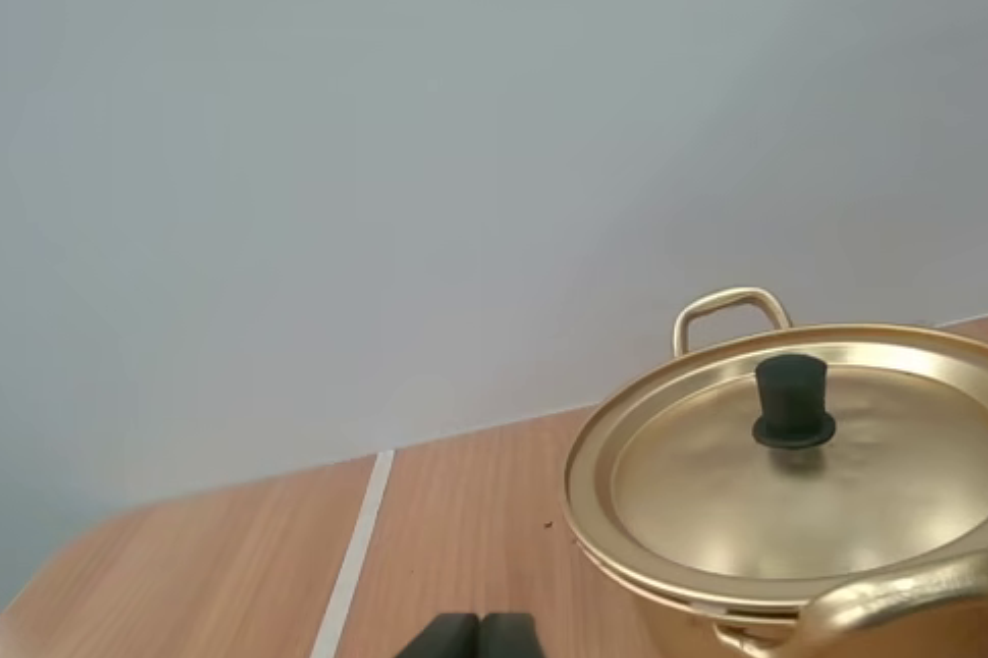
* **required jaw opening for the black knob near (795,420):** 0.020 metres
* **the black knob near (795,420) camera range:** 0.264 metres
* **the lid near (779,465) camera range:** 0.259 metres
